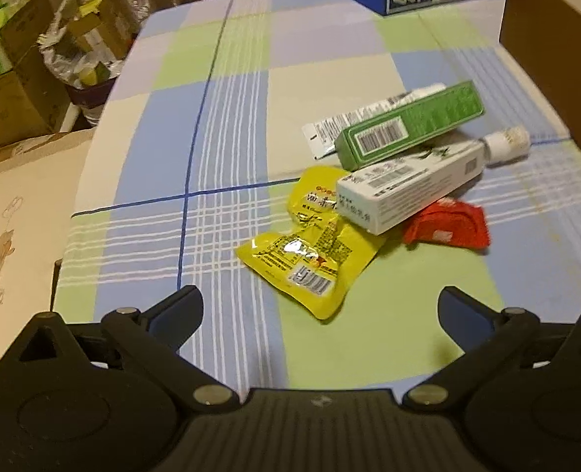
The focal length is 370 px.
Query: Depth to the spot at pixel x=465, y=141, please. Measure in cm. No need to be exact. Say it as you would aloud.
Result: twenty-seven centimetres
Query: Depth to the spot at pixel x=343, y=140, please. Measure in cm. No need to be exact. Say it as you would aloud.
Result: twenty-six centimetres
Query: Depth to the spot at pixel x=241, y=144, please. Measure in cm. No need to be exact. Say it as you would aloud.
Result: thirty-four centimetres
Query: Depth to the spot at pixel x=282, y=84, please. Measure in cm. No need to be exact. Say it as you would aloud.
Result: thirty-eight centimetres
